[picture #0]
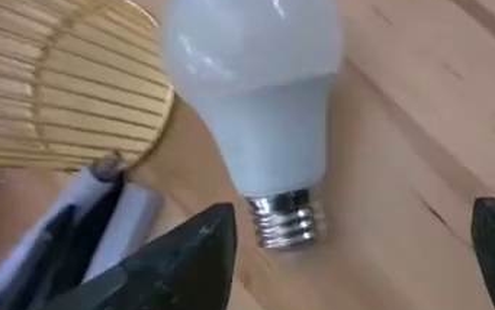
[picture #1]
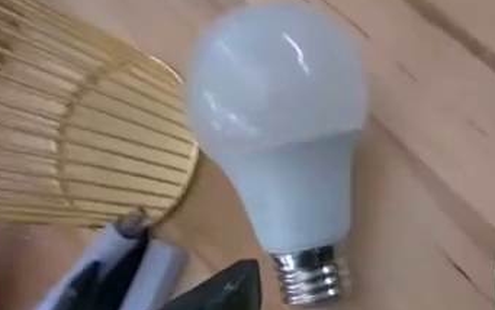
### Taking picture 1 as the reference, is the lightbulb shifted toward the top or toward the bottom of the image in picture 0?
toward the top

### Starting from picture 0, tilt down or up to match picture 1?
up

